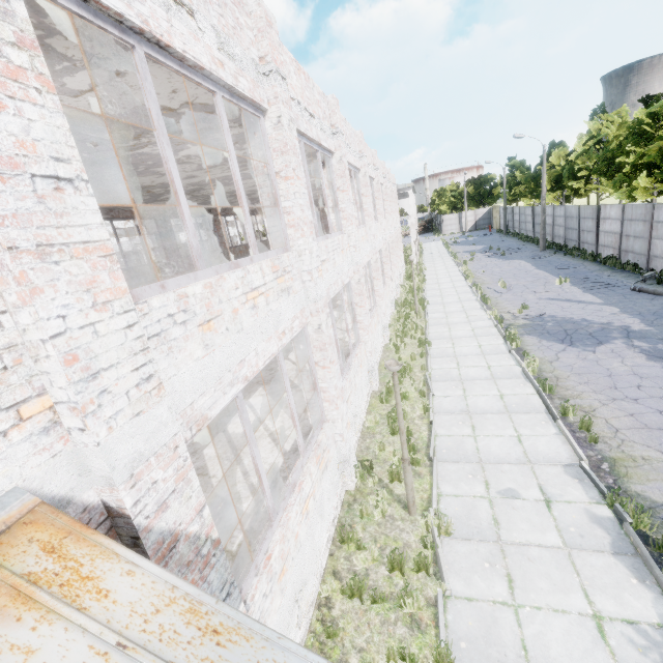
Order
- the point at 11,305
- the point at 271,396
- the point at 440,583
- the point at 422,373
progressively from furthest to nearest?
the point at 422,373 → the point at 271,396 → the point at 440,583 → the point at 11,305

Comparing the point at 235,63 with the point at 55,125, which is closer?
the point at 55,125

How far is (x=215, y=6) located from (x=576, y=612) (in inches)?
366

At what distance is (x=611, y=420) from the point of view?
819cm

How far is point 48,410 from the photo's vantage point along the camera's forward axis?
1933 millimetres

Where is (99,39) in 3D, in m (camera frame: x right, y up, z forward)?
(-2.37, 2.99, 3.40)

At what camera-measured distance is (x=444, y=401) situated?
10.2 meters

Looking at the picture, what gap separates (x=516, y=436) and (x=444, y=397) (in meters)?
2.47

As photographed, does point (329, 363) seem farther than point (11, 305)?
Yes

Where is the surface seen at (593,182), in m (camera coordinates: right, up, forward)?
(24.97, 14.19, 31.64)

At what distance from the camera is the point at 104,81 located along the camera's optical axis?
417cm

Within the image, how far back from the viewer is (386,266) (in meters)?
18.9

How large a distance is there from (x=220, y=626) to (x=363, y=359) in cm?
922

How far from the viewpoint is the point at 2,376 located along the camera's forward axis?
68.6 inches

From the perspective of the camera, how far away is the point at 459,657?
4434mm

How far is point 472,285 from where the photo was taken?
2269cm

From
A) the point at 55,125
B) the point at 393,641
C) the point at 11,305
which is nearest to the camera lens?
the point at 11,305

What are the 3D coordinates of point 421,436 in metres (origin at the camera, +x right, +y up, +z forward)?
(2.39, -2.81, 8.86)

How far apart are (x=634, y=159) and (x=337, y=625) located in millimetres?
33353

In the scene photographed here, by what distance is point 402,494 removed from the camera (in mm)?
7148

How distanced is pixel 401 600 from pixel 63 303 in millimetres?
5838

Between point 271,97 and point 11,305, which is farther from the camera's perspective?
point 271,97

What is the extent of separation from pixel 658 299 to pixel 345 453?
16863 millimetres
